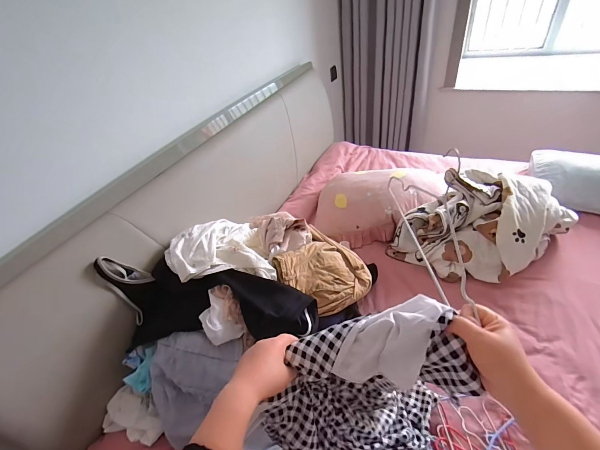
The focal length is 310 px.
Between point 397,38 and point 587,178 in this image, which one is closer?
point 587,178

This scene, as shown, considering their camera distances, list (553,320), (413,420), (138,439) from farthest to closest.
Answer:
(553,320) > (138,439) > (413,420)

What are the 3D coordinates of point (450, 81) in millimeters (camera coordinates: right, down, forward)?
(1152, -1094, 2328)

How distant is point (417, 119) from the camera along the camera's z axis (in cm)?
242.2

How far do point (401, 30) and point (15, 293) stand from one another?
246.2cm

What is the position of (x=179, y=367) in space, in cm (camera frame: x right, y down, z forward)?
(-30.9, 36.5, 78.2)

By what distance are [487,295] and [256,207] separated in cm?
96.9

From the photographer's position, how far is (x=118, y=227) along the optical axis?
2.764ft

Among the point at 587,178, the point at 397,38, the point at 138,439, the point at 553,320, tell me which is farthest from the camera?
the point at 397,38

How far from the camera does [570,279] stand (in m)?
1.04

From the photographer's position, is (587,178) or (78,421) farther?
(587,178)

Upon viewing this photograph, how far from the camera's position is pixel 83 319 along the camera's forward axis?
819mm

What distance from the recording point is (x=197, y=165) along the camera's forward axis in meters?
1.16

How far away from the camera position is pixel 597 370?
0.81 metres

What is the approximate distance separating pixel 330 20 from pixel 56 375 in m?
2.50

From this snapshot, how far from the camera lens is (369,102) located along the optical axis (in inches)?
98.87

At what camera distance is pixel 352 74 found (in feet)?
7.98

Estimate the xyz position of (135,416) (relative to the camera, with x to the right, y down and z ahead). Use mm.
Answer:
(-433, 504, 805)

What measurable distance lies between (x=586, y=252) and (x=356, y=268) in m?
0.90

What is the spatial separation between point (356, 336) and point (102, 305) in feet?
2.41

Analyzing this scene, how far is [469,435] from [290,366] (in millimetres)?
563

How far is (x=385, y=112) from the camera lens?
8.263 feet

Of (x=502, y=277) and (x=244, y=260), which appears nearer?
(x=244, y=260)
